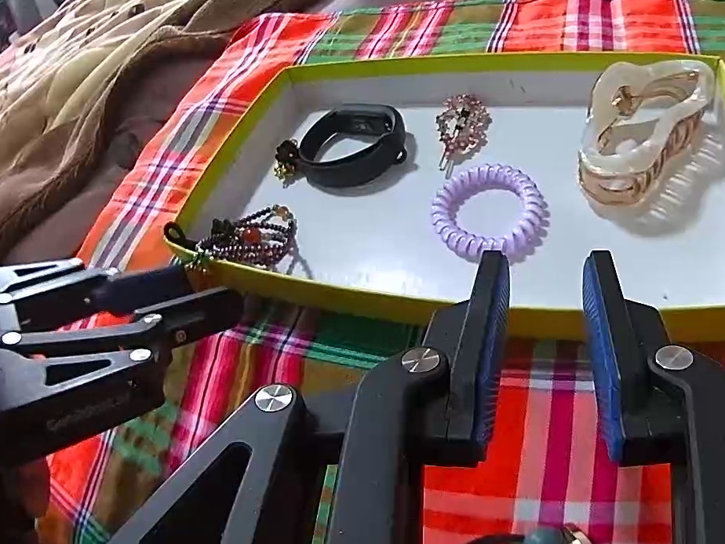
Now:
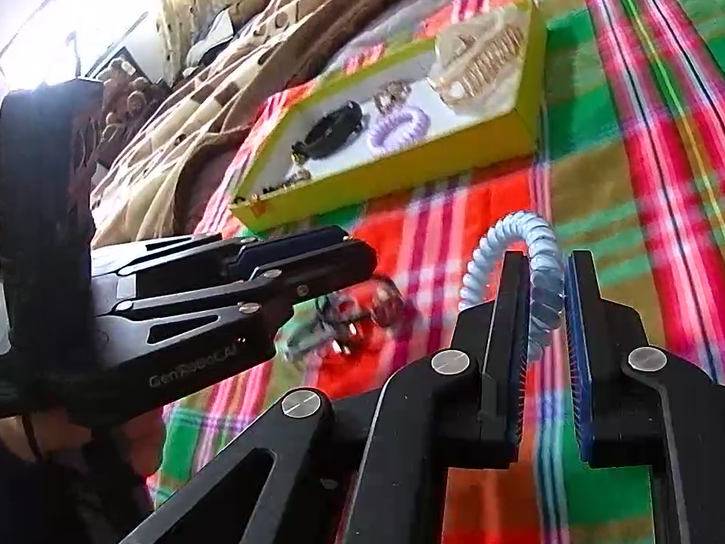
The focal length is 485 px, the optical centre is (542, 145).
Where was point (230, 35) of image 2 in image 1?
out of view
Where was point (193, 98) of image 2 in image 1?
out of view
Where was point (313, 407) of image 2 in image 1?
on the gripper
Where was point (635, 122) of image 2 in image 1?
out of view
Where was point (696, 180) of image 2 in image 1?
out of view
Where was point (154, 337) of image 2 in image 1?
on the gripper
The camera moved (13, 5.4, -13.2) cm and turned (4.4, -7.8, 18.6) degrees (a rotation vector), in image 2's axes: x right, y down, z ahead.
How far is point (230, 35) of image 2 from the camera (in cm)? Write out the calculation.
Same point in image 1: out of view, so can't triangulate
Depth by eye ≈ 211.1 cm
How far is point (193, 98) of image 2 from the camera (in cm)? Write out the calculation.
Same point in image 1: out of view, so can't triangulate
Depth by eye ≈ 107.5 cm
